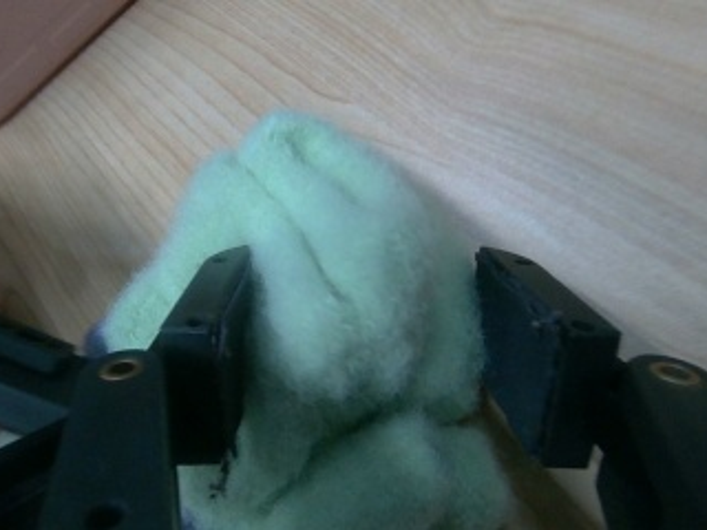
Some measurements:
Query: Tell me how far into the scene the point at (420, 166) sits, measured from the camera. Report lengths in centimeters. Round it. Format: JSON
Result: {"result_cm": 14}
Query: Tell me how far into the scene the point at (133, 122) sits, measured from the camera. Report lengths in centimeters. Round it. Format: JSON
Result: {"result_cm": 18}
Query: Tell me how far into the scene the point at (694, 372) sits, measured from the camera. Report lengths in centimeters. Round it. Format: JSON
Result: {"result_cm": 7}
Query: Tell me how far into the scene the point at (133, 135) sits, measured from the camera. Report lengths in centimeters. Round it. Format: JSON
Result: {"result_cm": 18}
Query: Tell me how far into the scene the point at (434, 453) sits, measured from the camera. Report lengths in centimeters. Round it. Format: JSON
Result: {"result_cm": 8}
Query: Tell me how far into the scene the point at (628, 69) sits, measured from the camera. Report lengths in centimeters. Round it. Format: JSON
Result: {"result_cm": 13}
